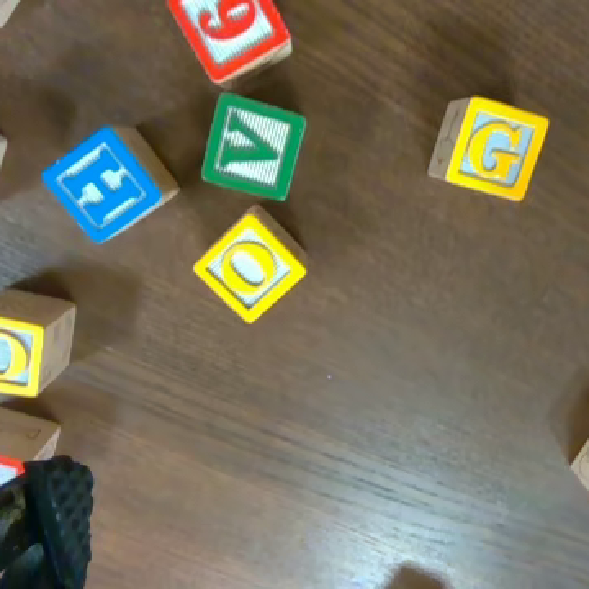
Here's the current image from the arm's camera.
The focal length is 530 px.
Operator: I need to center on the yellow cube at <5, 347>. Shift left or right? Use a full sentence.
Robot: Horizontally, the yellow cube at <5, 347> is offset from the gripper to the left.
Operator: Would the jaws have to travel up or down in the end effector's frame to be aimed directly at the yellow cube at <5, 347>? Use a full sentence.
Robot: In the end effector's frame, pointing straight at the yellow cube at <5, 347> requires the gripper to move down.
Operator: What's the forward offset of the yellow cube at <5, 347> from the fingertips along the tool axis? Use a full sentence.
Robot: Projected onto the approach axis, the distance from the fingertips to the yellow cube at <5, 347> comes to 3.8 inches.
